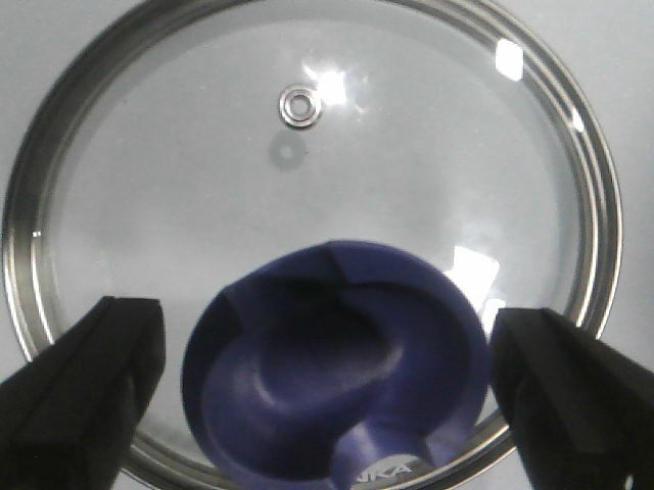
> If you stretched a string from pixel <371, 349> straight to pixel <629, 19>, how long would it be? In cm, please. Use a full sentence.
The Euclidean distance from pixel <371, 349> to pixel <629, 19> measures 12 centimetres.
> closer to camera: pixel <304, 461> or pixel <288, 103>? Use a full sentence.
Of pixel <304, 461> and pixel <288, 103>, the one in front from the camera's view is pixel <304, 461>.
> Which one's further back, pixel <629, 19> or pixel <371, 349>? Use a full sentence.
Seen from the camera, of pixel <629, 19> and pixel <371, 349> the further one is pixel <629, 19>.
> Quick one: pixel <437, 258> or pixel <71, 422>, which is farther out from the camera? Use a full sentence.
Between pixel <71, 422> and pixel <437, 258>, the greater distance from the camera belongs to pixel <437, 258>.
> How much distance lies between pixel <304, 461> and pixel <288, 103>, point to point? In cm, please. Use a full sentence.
The segment joining pixel <304, 461> and pixel <288, 103> has a length of 9 centimetres.
